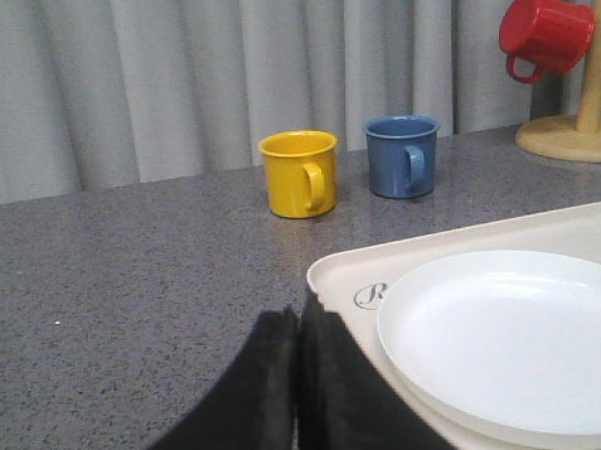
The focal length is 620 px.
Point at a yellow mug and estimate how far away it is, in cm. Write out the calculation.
Position in the image: (299, 155)
Edge pixels: (266, 173), (335, 173)
Apparent span = 335 − 266 = 69 px
True span ≈ 6.8 cm
Depth = focal length × true span ÷ apparent span = 620 × 6.8 ÷ 69 = 61.1 cm
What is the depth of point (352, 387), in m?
0.090
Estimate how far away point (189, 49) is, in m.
0.709
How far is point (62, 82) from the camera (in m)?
0.692
